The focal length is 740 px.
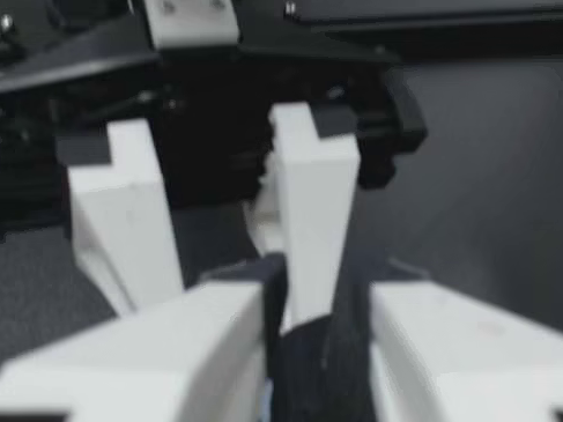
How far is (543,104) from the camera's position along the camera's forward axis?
0.471 m

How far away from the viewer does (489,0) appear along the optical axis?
0.552m

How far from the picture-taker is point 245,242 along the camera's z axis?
0.398 metres

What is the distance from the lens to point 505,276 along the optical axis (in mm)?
379

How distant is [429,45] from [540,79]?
79 millimetres

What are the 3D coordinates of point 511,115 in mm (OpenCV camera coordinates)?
(145, -61, 463)

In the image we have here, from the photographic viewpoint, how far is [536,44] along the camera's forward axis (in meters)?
0.514

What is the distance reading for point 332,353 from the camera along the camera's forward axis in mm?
352

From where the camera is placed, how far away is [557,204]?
16.26 inches

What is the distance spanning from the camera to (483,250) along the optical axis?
38.9 centimetres

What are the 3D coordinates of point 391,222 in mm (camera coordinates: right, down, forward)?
(60, 6, 401)

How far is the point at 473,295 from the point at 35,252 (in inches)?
8.88

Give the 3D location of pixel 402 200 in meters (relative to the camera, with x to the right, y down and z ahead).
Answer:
(0.068, -0.006, 0.411)

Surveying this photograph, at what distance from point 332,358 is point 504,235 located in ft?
0.399

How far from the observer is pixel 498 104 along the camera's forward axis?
1.543 ft

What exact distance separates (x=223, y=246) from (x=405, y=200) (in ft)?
0.342

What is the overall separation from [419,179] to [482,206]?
3.9cm

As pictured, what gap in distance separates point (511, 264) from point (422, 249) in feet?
0.155
